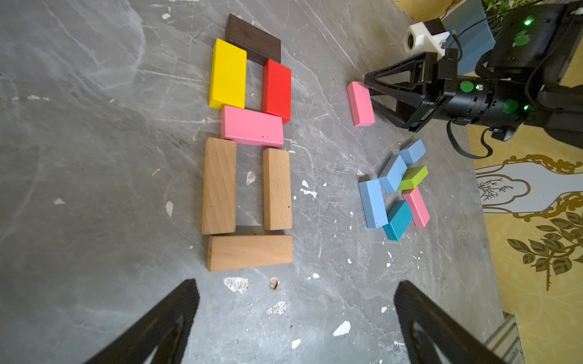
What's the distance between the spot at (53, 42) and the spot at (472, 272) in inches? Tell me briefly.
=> I'd say 26.7 in.
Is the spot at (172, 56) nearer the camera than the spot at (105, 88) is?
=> No.
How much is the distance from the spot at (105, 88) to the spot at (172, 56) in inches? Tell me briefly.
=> Approximately 2.3 in.
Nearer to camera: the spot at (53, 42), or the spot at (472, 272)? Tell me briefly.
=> The spot at (53, 42).
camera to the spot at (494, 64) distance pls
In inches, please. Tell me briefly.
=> Depth: 9.4 in.
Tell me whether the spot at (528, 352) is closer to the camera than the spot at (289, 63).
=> No.
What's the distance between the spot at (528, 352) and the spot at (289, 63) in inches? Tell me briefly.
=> Approximately 32.7 in.
